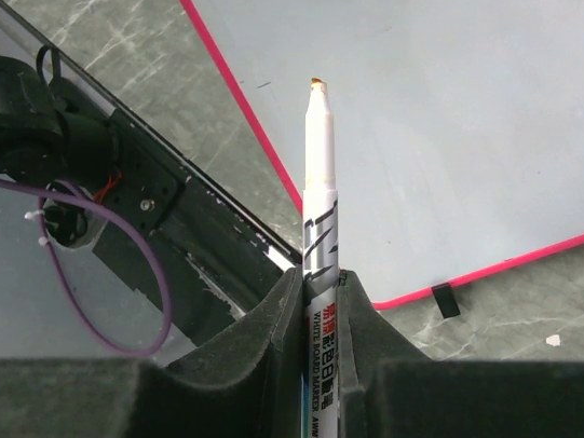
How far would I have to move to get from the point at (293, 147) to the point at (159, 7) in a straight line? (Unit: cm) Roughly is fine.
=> They're about 27 cm apart.
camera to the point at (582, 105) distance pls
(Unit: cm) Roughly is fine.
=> It's about 26 cm away.
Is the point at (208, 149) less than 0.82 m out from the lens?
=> Yes
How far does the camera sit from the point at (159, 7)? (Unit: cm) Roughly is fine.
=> 47 cm from the camera.
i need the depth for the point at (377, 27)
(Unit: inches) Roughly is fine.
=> The depth is 10 in.
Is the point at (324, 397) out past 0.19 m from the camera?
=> No
